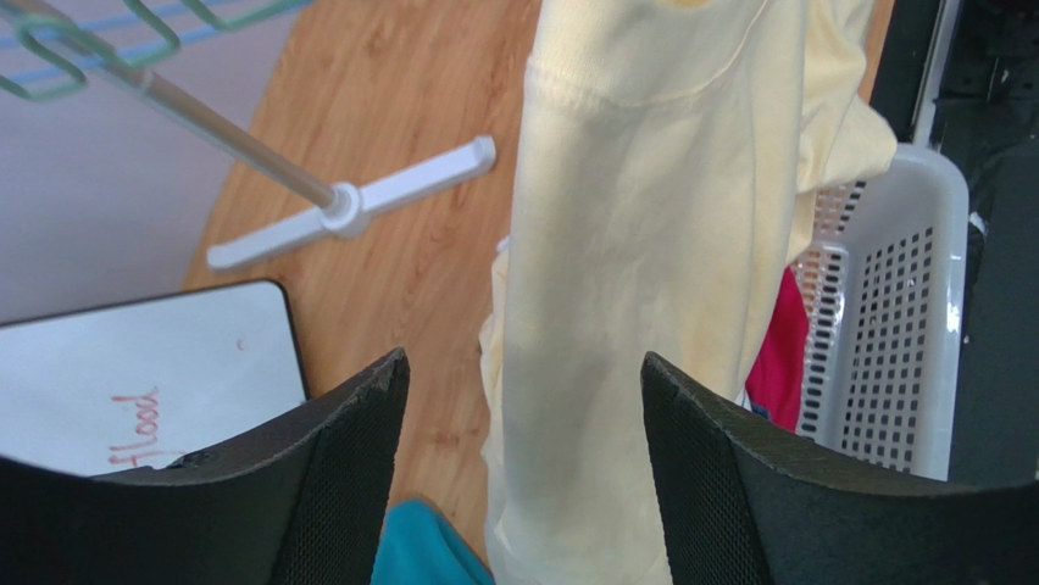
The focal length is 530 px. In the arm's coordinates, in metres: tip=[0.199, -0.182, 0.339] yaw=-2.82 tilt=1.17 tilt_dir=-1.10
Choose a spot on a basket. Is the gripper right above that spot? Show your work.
Basket: pixel (878, 268)
Where the gripper would land: (524, 362)
Gap right in the image ≈ 0.178 m
Gap up in the image ≈ 0.108 m
Image right, in the arm's axes = (cos(yaw), sin(yaw)) = (cos(-2.82), sin(-2.82)) = (-0.949, -0.316)
Image up, in the arm's axes = (-sin(yaw), cos(yaw)) = (0.316, -0.949)
Move = gap right · image right + gap up · image up = 0.178 · (-0.949, -0.316) + 0.108 · (0.316, -0.949) = (-0.135, -0.159) m
New position = tip + move = (0.199, -0.182) + (-0.135, -0.159) = (0.064, -0.341) m
Distance to move = √((-0.135)² + (-0.159)²) = 0.209 m
Lined up (within 0.02 m)? 0.209 ≥ 0.02, so no
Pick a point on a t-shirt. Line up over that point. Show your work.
T-shirt: pixel (698, 116)
Where the gripper would land: (524, 362)
Gap right in the image ≈ 0.053 m
Gap up in the image ≈ 0.076 m
Image right, in the arm's axes = (cos(yaw), sin(yaw)) = (cos(-2.82), sin(-2.82)) = (-0.949, -0.316)
Image up, in the arm's axes = (-sin(yaw), cos(yaw)) = (0.316, -0.949)
Move = gap right · image right + gap up · image up = 0.053 · (-0.949, -0.316) + 0.076 · (0.316, -0.949) = (-0.026, -0.089) m
New position = tip + move = (0.199, -0.182) + (-0.026, -0.089) = (0.173, -0.271) m
Distance to move = √((-0.026)² + (-0.089)²) = 0.093 m
Lined up before the move (within 0.02 m)? 0.093 ≥ 0.02, so no
